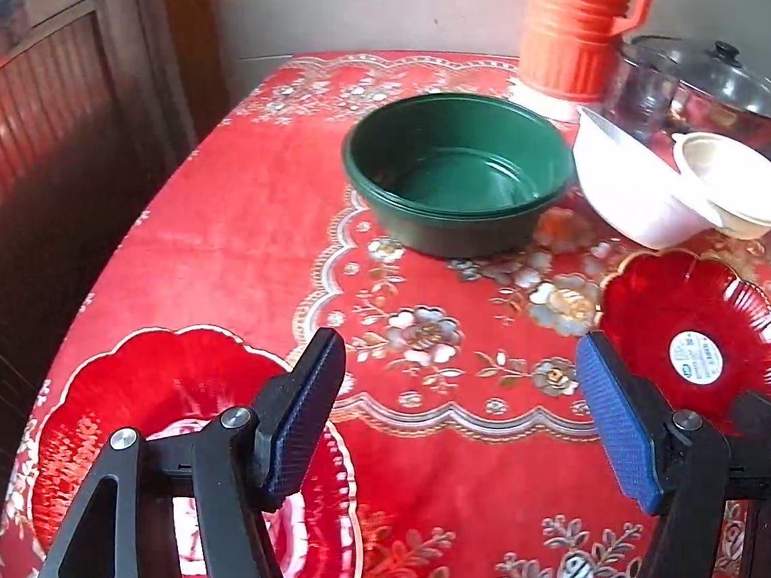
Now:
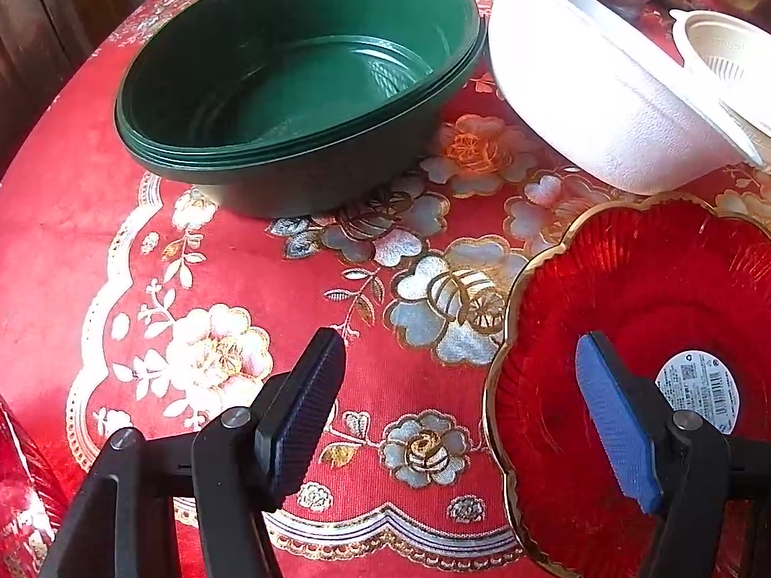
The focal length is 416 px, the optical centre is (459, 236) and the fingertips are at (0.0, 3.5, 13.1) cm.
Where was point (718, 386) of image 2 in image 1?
[708, 350]
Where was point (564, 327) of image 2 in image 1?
[620, 317]
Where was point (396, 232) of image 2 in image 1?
[525, 270]
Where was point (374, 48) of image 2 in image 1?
[497, 163]
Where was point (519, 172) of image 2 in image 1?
[586, 240]
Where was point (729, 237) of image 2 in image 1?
[708, 272]
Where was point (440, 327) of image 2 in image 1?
[556, 317]
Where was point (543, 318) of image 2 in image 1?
[609, 313]
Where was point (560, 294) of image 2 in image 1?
[617, 301]
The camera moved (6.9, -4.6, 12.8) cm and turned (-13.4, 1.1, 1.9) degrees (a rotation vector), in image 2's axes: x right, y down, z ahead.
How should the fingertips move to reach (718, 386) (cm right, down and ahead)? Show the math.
Match in image 1: (708, 350)
Lens distortion: significant, but it mostly cancels in the depth
Without the rotation = (708, 350) rotated by (13.4, -1.1, -1.9) degrees = (691, 242)
Shift in y = 242 - 386 = -144 px
Pixels from centre = 242 - 236 = 6 px
Depth = (focal length · move down - pixels from centre · move ahead) / shift = (416 · (-4.6) - 6 · 12.8) / (-144) = (-1913.6 - 76.8) / (-144) = -1990.4 / (-144) = 13.8 cm
Right of the camera ≈ 10.6 cm
Down from the camera ≈ 6.1 cm
Offset = (right, down, depth) - fingertips = (10.6, 6.1, 13.8) - (0.0, 3.5, 13.1) = (10.6, 2.6, 0.7) cm
Would closing now pinch that exact spot? no
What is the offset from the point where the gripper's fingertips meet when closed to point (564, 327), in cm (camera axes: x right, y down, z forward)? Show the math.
Match in image 1: (620, 317)
Lens distortion: small
Without the rotation = (620, 317) rotated by (13.4, -1.1, -1.9) degrees = (609, 213)
Shift in y = 213 - 327 = -114 px
Pixels from centre = 213 - 236 = -23 px
Depth = (focal length · move down - pixels from centre · move ahead) / shift = (416 · (-4.6) - (-23) · 12.8) / (-114) = (-1913.6 - (-294.4)) / (-114) = -1619.2 / (-114) = 14.2 cm
Right of the camera = (x - centre x) · depth / focal length = (564 - 459) · 14.2 / 416 = 3.6 cm
Down from the camera = (y - centre y) · depth / focal length = (327 - 236) · 14.2 / 416 = 3.1 cm
Offset = (right, down, depth) - fingertips = (3.6, 3.1, 14.2) - (0.0, 3.5, 13.1) = (3.6, -0.4, 1.1) cm
Would closing now pinch that exact spot? maybe
